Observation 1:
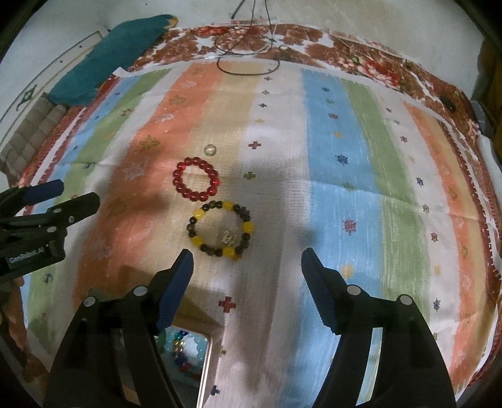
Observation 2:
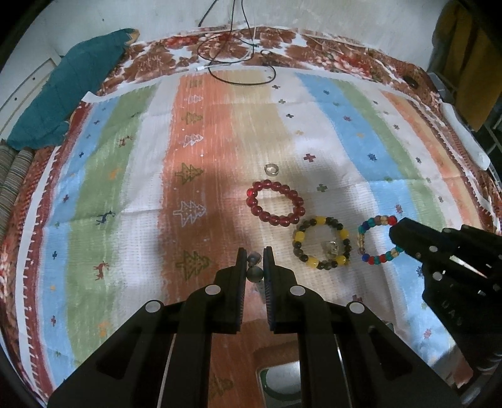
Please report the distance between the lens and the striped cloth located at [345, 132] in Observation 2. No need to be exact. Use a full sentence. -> The distance between the lens and the striped cloth located at [345, 132] in Observation 2 is 34 centimetres.
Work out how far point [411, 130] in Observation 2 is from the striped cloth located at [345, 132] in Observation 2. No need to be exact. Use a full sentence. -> The estimated distance from the striped cloth located at [345, 132] in Observation 2 to point [411, 130] in Observation 2 is 31 centimetres.
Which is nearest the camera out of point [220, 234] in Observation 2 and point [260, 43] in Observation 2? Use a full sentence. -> Checking point [220, 234] in Observation 2 against point [260, 43] in Observation 2, the one with less depth is point [220, 234] in Observation 2.
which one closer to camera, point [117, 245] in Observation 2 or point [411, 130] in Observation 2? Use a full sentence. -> Between point [117, 245] in Observation 2 and point [411, 130] in Observation 2, the lens is nearest to point [117, 245] in Observation 2.
